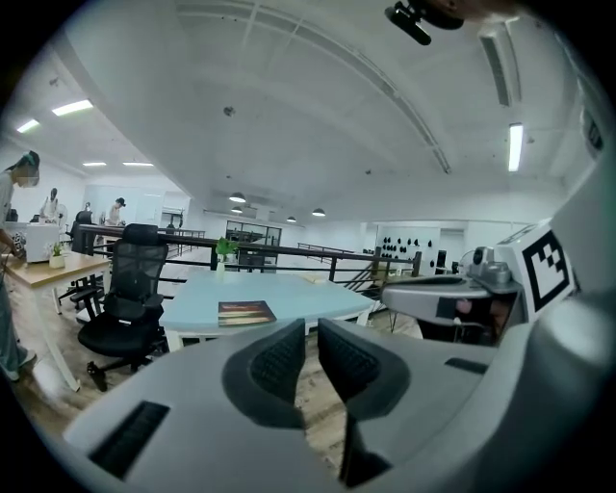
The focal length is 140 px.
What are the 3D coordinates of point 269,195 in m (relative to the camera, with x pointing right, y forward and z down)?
(-1.672, 5.988, -2.232)

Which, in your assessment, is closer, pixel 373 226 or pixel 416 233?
pixel 416 233

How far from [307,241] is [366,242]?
3.315 m

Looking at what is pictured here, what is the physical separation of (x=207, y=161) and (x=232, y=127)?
1.631 meters

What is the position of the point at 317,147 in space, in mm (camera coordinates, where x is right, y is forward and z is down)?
(206, 3074, -2386)

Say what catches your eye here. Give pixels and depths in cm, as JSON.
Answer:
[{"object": "small plant", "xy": [224, 247], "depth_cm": 87.7}]

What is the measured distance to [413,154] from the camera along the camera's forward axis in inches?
104.21

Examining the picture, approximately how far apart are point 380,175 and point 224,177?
5.173 metres

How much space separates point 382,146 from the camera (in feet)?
8.890

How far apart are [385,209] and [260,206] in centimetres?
546.8

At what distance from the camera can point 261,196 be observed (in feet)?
19.950

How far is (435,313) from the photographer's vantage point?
0.096m

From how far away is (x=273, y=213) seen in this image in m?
7.289

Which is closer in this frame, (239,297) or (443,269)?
(239,297)

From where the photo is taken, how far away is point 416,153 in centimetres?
257.3

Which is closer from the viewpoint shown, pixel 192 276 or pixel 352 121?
pixel 192 276

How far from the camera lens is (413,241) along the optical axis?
16.103 ft

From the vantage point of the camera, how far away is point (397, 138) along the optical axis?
234.3cm
